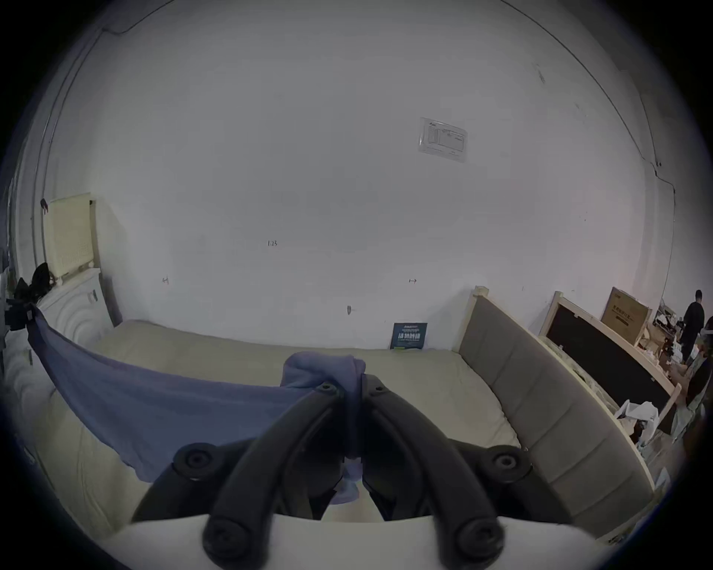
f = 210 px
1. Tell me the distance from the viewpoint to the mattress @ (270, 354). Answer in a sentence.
The image puts the mattress @ (270, 354) at a depth of 85.6 cm.
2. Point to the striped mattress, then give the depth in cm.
I can't find the striped mattress in this picture.
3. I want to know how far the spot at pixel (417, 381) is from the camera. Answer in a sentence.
The z-distance from the camera to the spot at pixel (417, 381) is 77.6 cm.
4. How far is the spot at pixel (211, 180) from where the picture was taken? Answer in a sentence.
The z-distance from the camera to the spot at pixel (211, 180) is 67.5 cm.
